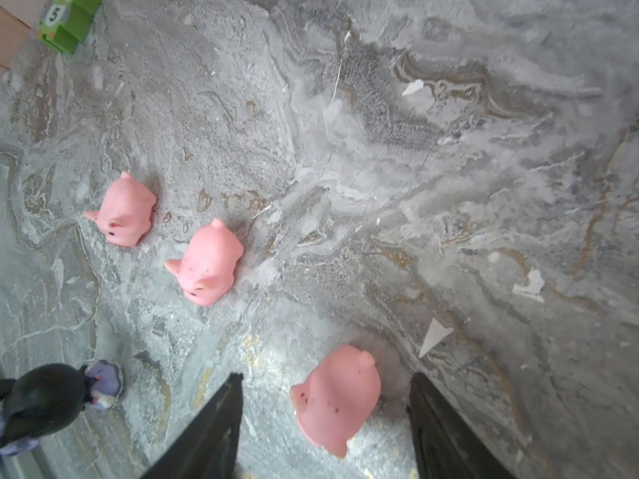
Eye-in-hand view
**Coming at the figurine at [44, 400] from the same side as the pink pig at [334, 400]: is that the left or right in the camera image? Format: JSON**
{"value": "right"}

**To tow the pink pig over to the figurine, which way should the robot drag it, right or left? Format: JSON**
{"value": "left"}

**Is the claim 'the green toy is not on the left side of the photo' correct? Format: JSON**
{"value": "no"}

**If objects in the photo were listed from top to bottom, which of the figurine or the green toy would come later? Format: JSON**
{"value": "the figurine"}

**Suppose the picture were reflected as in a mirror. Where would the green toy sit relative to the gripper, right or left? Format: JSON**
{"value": "right"}

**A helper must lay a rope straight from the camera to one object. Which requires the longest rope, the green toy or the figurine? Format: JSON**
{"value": "the green toy"}

